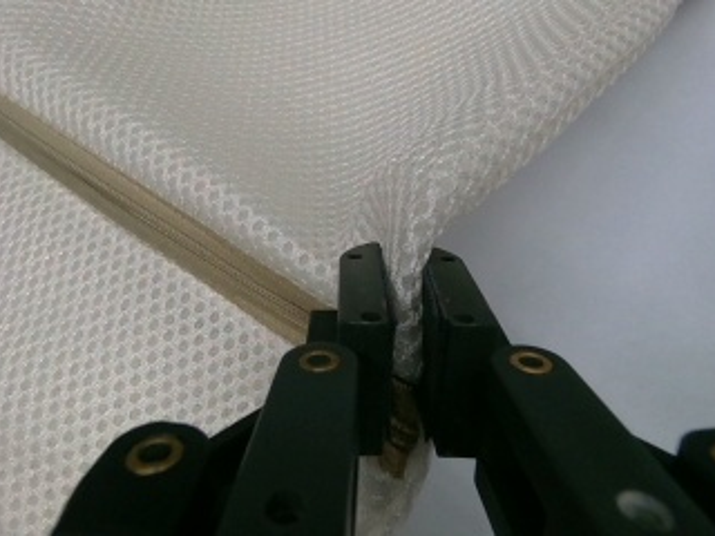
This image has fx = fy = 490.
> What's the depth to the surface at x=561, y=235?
Approx. 164 mm.
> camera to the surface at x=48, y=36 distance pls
Approx. 178 mm.
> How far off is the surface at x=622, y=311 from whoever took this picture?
Approx. 153 mm.
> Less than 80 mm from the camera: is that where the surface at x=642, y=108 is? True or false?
False.
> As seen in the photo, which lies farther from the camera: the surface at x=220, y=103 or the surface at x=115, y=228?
The surface at x=220, y=103.
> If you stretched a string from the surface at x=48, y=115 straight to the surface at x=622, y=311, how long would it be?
Approx. 198 mm.
